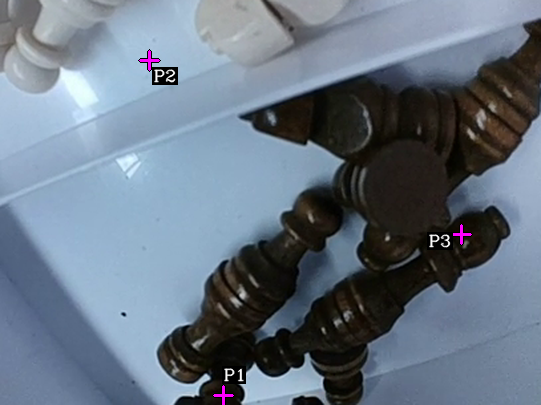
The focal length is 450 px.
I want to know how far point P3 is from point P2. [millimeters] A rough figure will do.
~76 mm

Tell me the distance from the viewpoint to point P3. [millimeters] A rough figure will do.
~93 mm

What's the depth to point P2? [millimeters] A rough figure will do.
~85 mm

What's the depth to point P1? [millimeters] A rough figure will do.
~103 mm

